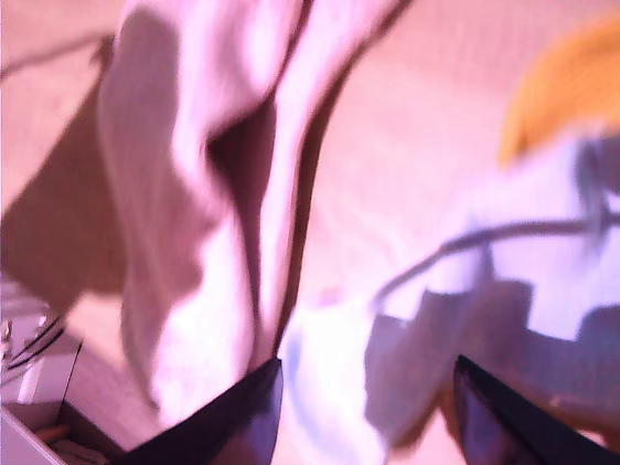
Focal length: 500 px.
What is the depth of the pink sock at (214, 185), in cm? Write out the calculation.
Real size ~ 8.4 cm
Edge pixels: (99, 140), (304, 221)
Apparent size = sqrt((304 - 99)**2 + (221 - 140)**2) = 220 px
Depth = focal length * real size / apparent size = 500 * 8.4 / 220 = 19.1 cm
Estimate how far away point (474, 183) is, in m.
0.18
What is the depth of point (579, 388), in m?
0.13
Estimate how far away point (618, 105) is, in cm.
12.9
